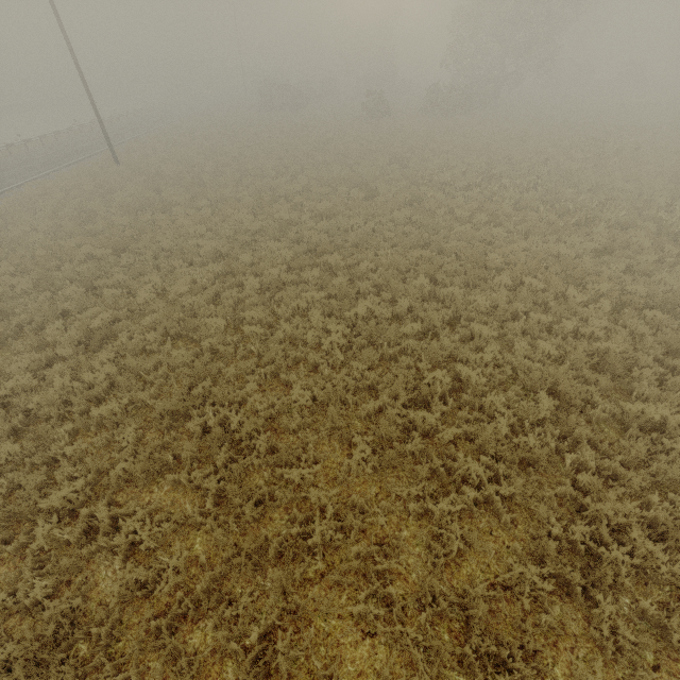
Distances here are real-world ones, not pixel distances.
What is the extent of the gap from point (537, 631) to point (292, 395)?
17.0ft

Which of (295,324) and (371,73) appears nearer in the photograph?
(295,324)

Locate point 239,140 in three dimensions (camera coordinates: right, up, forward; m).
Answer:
(-8.41, 16.69, 28.48)

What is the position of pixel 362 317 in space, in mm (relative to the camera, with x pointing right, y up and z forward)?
(673, 673, 10016)

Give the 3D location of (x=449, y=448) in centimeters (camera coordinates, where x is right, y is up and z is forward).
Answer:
(211, -209, 652)

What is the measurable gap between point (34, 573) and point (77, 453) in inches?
81.9

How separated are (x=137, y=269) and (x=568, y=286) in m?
14.0

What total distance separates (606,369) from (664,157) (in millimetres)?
21480

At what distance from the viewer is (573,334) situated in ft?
28.7

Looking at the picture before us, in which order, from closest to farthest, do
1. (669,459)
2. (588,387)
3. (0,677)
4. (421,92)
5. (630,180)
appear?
(0,677)
(669,459)
(588,387)
(630,180)
(421,92)

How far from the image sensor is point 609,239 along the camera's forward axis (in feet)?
40.4

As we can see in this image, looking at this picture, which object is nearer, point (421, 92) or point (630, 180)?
point (630, 180)

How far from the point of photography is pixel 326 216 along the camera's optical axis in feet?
51.3

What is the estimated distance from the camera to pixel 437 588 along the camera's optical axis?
461cm

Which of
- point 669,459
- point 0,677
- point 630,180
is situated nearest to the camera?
point 0,677

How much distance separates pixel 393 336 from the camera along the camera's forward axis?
28.6 ft

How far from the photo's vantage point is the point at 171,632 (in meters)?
4.66

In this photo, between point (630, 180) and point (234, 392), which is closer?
point (234, 392)

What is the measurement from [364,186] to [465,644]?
721 inches

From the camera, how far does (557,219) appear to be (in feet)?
43.1

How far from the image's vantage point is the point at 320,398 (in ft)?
24.0
